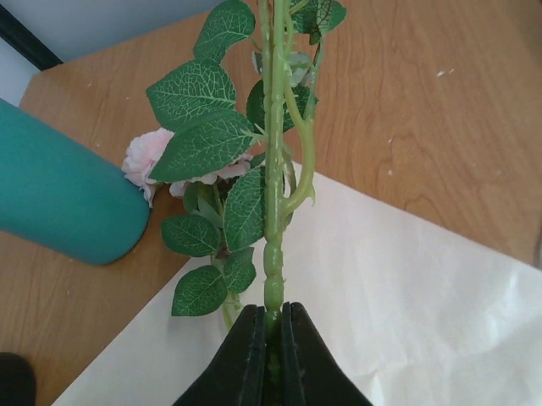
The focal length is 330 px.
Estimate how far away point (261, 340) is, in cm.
7.3
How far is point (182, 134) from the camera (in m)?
0.121
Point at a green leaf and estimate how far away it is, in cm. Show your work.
Location: (200, 291)
Endpoints: (174, 290), (226, 290)
Size in the image = 226 - 174 = 52 px
Actual size: about 3.4 cm
Depth = focal length * actual size / size in the image = 330 * 3.4 / 52 = 21.6 cm
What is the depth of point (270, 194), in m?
0.099
